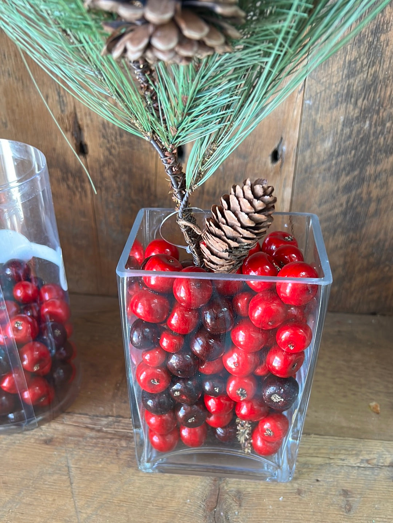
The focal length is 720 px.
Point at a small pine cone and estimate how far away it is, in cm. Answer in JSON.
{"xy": [237, 225], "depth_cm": 35.3}
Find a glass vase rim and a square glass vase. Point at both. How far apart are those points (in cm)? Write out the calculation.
Glass vase rim: pixel (227, 276), depth ≈ 36.8 cm
Square glass vase: pixel (219, 356), depth ≈ 38.9 cm
Gap across the image ≈ 4.4 cm
Depth gap = 38.9 − 36.8 = 2.1 cm
Distance = √(gap across the image² + depth gap²) = √(4.4² + 2.1²) = 4.9 cm
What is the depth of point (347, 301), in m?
0.55
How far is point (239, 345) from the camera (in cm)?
38.0
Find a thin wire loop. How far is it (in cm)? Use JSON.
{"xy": [174, 214], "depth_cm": 44.0}
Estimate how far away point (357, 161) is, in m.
0.48
